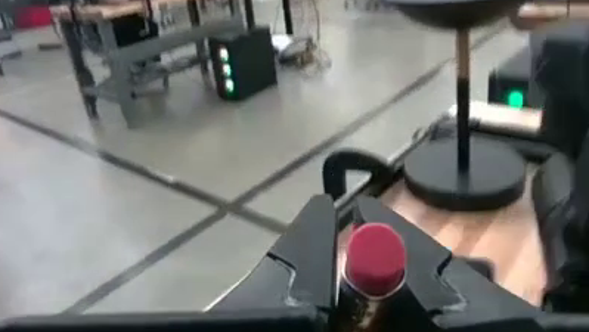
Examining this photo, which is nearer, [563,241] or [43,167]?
[563,241]

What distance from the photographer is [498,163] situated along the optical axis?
61.2 cm

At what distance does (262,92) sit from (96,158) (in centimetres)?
134.1

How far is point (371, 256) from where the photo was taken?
0.259ft

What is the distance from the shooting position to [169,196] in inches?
99.39

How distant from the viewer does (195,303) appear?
5.885ft

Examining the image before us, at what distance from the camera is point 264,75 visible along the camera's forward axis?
3787 mm

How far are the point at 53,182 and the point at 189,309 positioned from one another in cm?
157.7

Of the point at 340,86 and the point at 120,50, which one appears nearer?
the point at 120,50

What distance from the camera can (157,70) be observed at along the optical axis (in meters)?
3.67

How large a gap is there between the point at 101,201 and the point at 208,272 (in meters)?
0.96

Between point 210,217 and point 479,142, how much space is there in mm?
1777

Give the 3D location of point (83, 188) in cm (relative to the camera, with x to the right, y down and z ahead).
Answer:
(-118.9, 12.2, 274.9)

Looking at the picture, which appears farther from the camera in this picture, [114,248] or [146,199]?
[146,199]

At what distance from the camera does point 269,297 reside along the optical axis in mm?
64

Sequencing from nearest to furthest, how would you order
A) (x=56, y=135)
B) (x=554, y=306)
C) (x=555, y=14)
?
(x=554, y=306) < (x=555, y=14) < (x=56, y=135)

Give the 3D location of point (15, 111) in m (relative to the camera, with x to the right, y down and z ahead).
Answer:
(-2.437, -0.481, 4.231)

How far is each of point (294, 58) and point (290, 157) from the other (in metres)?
1.88

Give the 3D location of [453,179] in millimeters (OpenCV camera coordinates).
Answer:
(199, 16, 592)

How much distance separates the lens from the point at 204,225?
2.25 metres

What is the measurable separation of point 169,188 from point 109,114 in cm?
153.5

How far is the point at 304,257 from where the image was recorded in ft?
0.25

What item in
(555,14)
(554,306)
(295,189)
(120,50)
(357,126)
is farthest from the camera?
(120,50)
